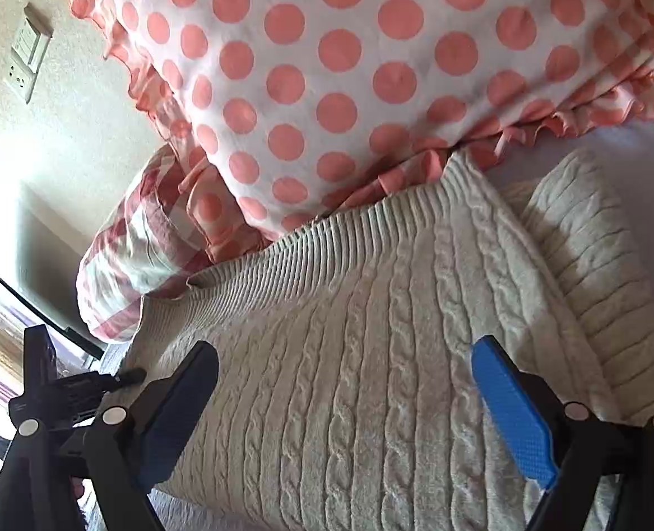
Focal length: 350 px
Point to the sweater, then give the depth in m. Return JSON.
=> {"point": [362, 366], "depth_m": 0.165}
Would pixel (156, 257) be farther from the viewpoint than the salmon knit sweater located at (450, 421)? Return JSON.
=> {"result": null}
